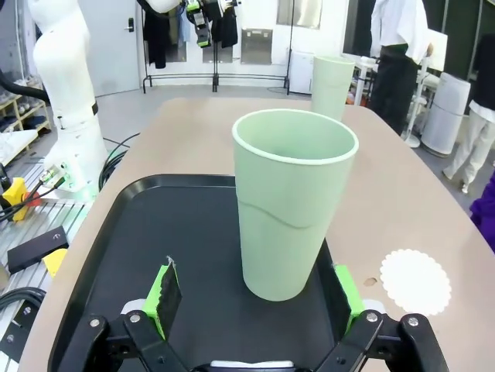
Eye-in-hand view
Out of the cup at pixel column 282, row 209 and the tray, closest to the camera is the cup.
The cup at pixel column 282, row 209 is roughly 7.3 centimeters across.
